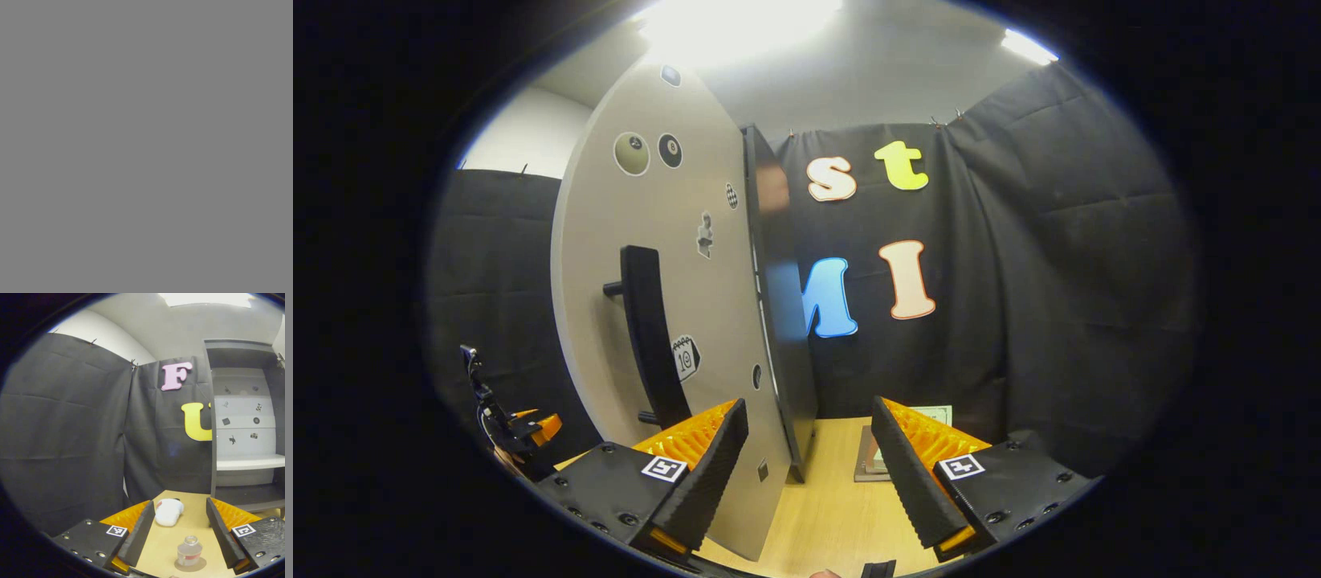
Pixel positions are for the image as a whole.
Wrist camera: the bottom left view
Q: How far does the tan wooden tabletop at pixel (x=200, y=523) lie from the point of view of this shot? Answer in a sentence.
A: The z-distance from the camera to the tan wooden tabletop at pixel (x=200, y=523) is 455 millimetres.
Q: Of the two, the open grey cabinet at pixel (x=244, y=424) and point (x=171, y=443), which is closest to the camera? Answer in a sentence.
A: For the open grey cabinet at pixel (x=244, y=424) versus point (x=171, y=443), closer to the camera is the open grey cabinet at pixel (x=244, y=424).
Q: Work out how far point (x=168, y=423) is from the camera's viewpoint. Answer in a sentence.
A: From the viewpoint of this photo, point (x=168, y=423) is 1040 millimetres away.
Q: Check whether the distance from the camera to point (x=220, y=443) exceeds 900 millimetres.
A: Nope
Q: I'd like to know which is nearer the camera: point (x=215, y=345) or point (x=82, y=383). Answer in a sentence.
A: Looking at point (x=215, y=345) and point (x=82, y=383), the camera sits closer to point (x=215, y=345).
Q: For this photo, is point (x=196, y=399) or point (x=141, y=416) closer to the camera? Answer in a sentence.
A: Point (x=196, y=399) and point (x=141, y=416) differ in depth, and the closer of them is point (x=196, y=399).
